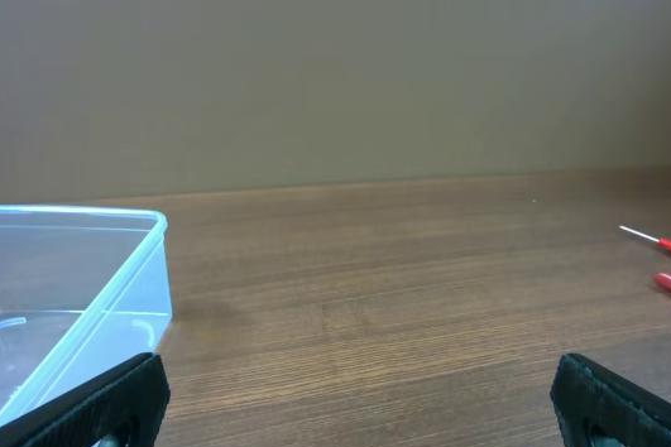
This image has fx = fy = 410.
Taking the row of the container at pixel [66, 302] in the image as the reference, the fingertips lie below it.
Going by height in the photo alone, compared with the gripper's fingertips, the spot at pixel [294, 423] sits lower.
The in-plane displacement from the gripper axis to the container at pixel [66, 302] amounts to 265mm left and 147mm down.
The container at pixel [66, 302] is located 377mm from the end effector's fingertips.
